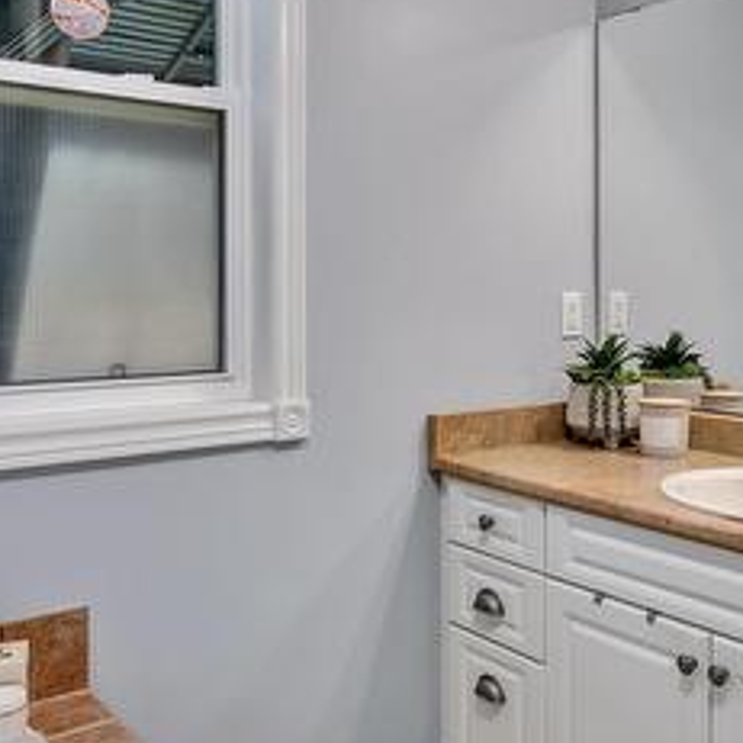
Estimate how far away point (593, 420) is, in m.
2.188
